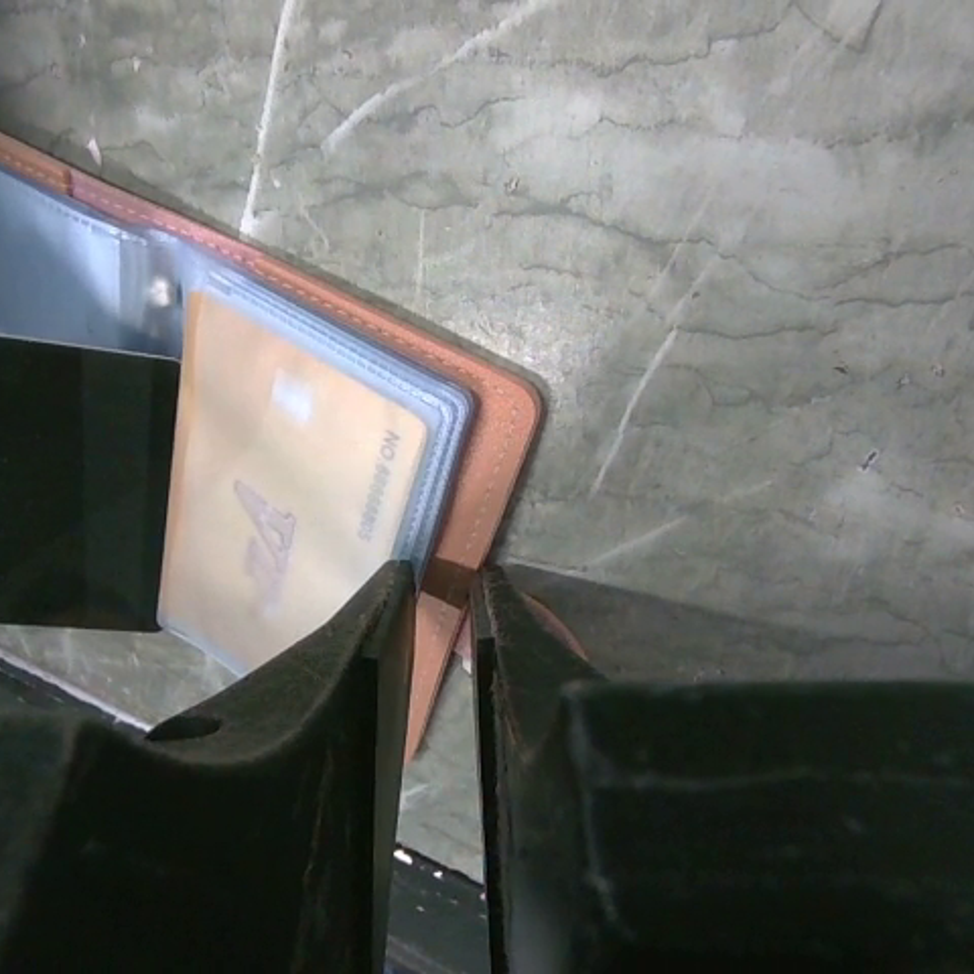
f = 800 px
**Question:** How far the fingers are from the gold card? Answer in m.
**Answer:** 0.036 meters

